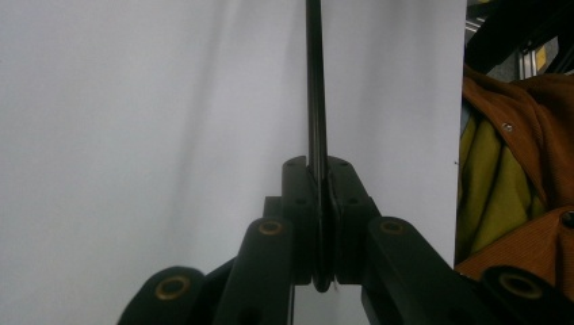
Let me know the depth of pixel (341, 213). A rough figure will do. -> About 3 in
In terms of distance to the camera, which is greater: pixel (69, 54) or pixel (291, 252)? -> Pixel (69, 54)
Pixel (236, 233) and pixel (546, 178): which one is nearer to the camera? -> Pixel (236, 233)
